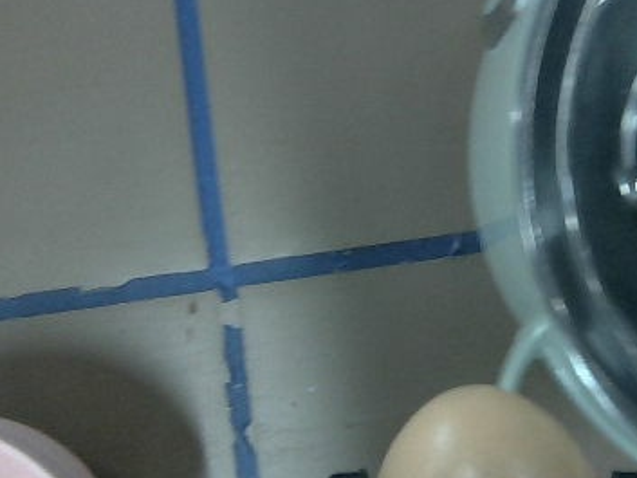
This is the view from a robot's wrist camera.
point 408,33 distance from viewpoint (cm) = 35.8
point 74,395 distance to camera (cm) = 38.6
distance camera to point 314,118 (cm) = 36.5
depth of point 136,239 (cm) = 37.8
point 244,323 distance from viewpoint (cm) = 37.5
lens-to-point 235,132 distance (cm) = 37.0
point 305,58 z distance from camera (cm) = 36.4
